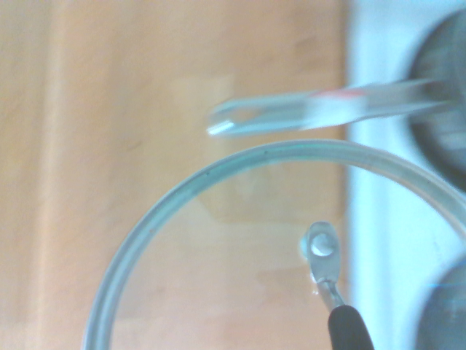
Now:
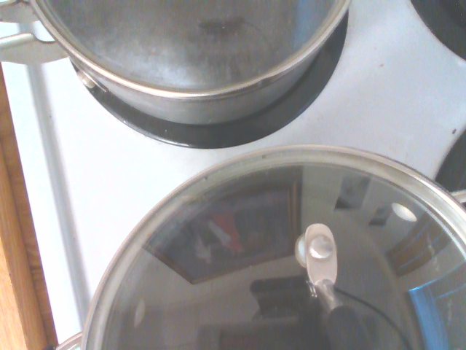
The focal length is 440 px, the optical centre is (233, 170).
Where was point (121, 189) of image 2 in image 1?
[424, 218]
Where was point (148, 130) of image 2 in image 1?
[451, 178]
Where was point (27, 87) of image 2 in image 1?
[365, 134]
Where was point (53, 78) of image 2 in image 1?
[383, 131]
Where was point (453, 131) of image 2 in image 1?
out of view
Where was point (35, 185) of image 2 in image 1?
[362, 204]
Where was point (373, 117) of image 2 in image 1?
out of view
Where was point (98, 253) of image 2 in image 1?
[403, 263]
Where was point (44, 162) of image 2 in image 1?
[371, 188]
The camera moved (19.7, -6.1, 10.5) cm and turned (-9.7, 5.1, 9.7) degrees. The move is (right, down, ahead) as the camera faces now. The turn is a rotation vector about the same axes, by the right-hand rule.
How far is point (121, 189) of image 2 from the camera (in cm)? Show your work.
Match in image 1: (424, 218)
Lens distortion: small
Without the rotation = (424, 218) rotated by (9.7, -5.1, -9.7) degrees = (378, 115)
Disparity in x = 378 − 121 = 257 px
Pixels from centre = 378 − 233 = 145 px
Depth = (focal length × move right − pixels from centre × move ahead) / disparity = (440 × 19.7 − 145 × 10.5) / 257 = (8668 − 1522.5) / 257 = 7145.5 / 257 = 27.8 cm
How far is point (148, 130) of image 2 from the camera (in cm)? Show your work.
Match in image 1: (451, 178)
Lens distortion: small
Without the rotation = (451, 178) rotated by (9.7, -5.1, -9.7) degrees = (400, 71)
Disparity in x = 400 − 148 = 252 px
Pixels from centre = 400 − 233 = 167 px
Depth = (focal length × move right − pixels from centre × move ahead) / disparity = (440 × 19.7 − 167 × 10.5) / 252 = (8668 − 1753.5) / 252 = 6914.5 / 252 = 27.4 cm
